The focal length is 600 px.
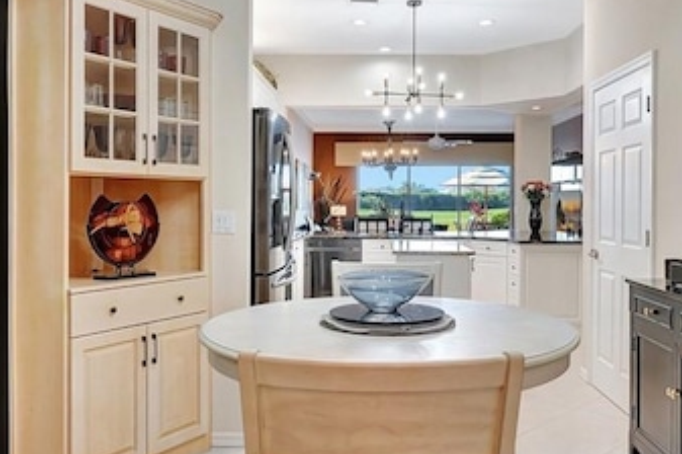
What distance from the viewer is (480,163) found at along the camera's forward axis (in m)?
10.3

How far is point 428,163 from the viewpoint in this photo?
34.2 ft

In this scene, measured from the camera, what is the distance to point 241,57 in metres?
3.17

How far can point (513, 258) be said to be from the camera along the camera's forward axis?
6.04 m

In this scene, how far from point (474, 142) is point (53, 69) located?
8.37m

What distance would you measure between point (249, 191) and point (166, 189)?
0.42 m

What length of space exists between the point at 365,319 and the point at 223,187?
1.65 m

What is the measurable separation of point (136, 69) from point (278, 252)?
4.44 feet

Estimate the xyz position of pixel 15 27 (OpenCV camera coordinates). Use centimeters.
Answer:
(-129, -80, 253)

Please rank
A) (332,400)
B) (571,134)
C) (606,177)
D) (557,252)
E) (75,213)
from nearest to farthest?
(332,400)
(75,213)
(606,177)
(557,252)
(571,134)

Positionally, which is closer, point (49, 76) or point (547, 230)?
point (49, 76)

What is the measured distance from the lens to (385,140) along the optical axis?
1018 cm

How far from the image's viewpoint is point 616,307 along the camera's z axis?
365 centimetres

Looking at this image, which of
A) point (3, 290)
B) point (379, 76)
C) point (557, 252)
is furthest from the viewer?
point (379, 76)

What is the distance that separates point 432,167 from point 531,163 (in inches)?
120

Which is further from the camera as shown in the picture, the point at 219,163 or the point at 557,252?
the point at 557,252

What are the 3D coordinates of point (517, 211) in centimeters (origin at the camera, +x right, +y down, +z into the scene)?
(244, -21, 809)

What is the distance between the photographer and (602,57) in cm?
390

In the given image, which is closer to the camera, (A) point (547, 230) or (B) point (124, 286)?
(B) point (124, 286)

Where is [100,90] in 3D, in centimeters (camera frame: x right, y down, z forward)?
(-104, -60, 273)

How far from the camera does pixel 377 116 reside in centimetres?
849

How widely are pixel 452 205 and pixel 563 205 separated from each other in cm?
265

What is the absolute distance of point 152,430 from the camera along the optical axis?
2.77 metres
